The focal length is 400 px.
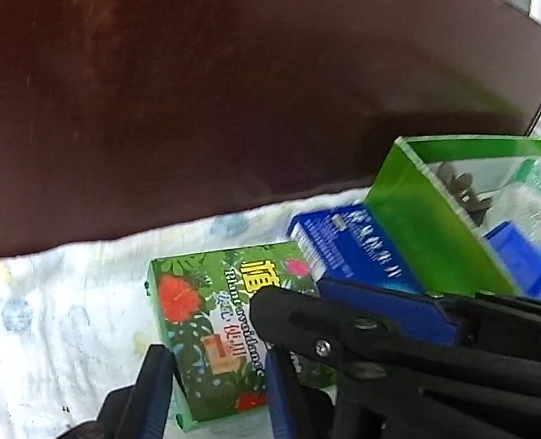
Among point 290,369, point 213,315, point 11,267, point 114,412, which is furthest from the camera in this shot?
point 11,267

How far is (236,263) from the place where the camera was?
14.6cm

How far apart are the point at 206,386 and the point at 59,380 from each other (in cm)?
7.3

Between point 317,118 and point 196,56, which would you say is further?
point 317,118

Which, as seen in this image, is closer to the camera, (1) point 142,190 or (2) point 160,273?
(2) point 160,273

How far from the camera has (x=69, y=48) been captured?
0.117 metres

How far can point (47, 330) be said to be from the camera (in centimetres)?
15.1

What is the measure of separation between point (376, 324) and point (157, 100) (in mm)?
119

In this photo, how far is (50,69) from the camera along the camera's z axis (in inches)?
4.64

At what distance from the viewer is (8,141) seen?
128 mm

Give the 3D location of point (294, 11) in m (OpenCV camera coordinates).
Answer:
(0.012, -0.087, 0.150)

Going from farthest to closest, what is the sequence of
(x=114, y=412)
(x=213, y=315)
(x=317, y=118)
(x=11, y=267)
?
(x=317, y=118), (x=11, y=267), (x=213, y=315), (x=114, y=412)

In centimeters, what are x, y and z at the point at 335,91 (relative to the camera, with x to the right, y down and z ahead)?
(3.4, -6.6, 19.6)

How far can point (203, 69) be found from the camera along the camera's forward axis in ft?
0.499

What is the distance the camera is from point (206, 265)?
0.466 feet

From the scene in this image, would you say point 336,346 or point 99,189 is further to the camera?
point 99,189

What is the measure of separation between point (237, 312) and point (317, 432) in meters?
0.063

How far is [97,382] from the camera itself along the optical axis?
0.473 ft

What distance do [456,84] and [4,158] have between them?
10.29 inches

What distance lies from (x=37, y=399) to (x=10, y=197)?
0.286 feet

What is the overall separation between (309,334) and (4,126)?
13.0 cm

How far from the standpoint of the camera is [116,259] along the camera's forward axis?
0.607ft

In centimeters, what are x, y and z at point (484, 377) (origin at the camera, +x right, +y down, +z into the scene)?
(4.2, 2.9, 6.5)
